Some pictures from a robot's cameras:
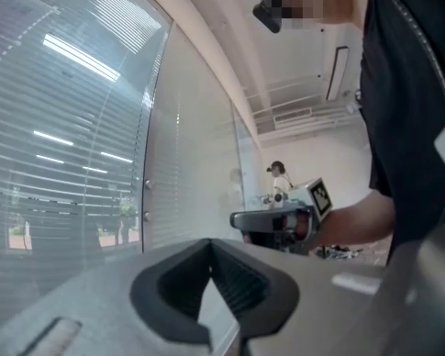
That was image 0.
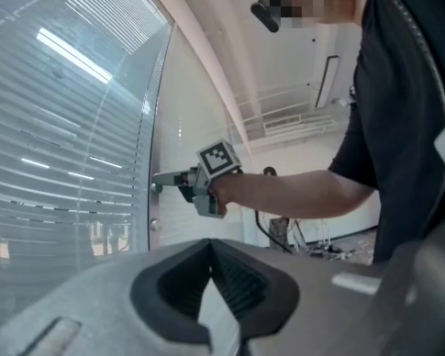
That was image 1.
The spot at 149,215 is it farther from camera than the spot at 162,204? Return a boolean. False
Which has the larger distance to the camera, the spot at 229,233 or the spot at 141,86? spot at 229,233
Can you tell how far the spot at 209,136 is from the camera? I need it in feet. 2.8
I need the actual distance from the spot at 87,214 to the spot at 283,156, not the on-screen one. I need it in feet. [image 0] 13.1
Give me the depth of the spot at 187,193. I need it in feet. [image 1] 1.1
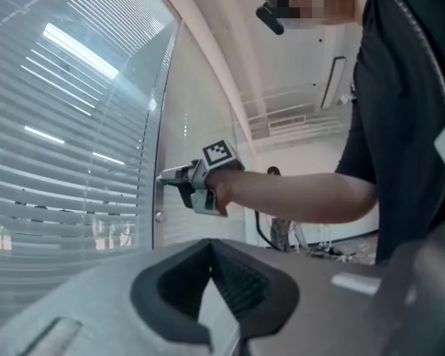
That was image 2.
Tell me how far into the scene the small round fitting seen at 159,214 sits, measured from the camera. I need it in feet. 1.0
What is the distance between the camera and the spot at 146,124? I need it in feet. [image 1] 1.1
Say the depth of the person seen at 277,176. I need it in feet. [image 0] 6.7
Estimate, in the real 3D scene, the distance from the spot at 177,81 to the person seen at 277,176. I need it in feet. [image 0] 6.1
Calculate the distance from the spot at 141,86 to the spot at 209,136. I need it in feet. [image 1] 1.8
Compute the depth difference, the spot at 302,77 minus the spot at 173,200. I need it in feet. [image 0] 6.4
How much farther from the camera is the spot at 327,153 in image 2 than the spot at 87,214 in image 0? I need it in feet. 10.0
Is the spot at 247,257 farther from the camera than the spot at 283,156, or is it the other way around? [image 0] spot at 283,156
